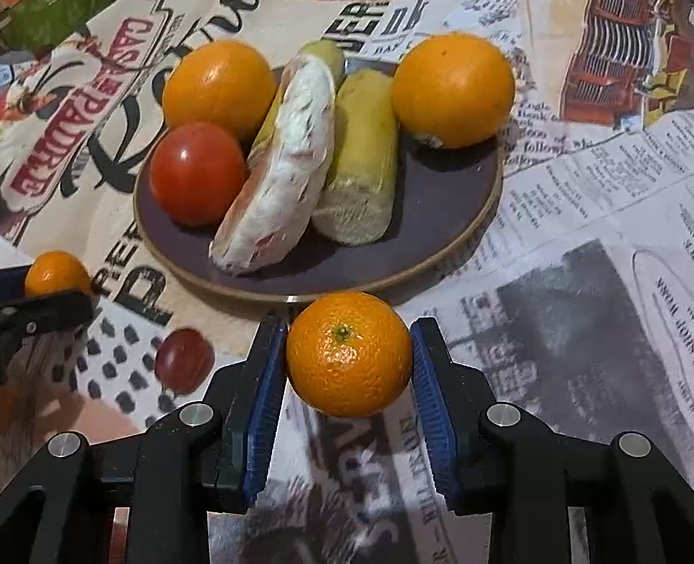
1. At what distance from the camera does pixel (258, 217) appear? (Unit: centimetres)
about 16.3 cm
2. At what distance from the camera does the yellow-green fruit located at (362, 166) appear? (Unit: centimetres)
about 18.0 cm
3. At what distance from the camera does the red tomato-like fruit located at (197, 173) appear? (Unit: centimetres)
about 18.4 cm
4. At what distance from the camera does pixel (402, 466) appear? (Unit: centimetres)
about 14.9 cm
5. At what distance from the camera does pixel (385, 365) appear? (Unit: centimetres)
about 10.6 cm
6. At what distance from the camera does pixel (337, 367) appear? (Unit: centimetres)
about 10.5 cm
